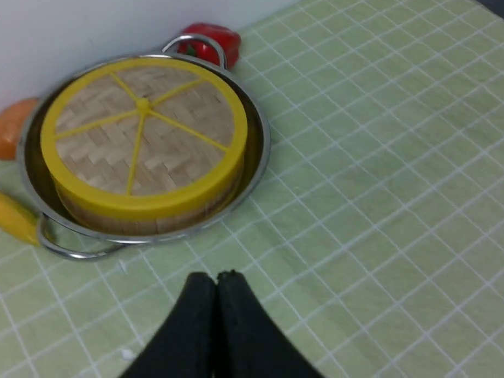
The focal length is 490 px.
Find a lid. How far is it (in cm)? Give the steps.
Position in the image: (143, 133)
Opposite edges: (41, 142), (246, 134)
Size in pixels = √((246 − 41)² + (142 − 134)²) = 205 px
Physical size ≈ 19.8 cm
Distance from the camera = focal length × physical size ÷ size in pixels = 490 × 19.8 ÷ 205 = 47.3 cm
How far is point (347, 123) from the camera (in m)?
0.631
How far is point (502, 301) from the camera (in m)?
0.498
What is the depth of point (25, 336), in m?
0.461
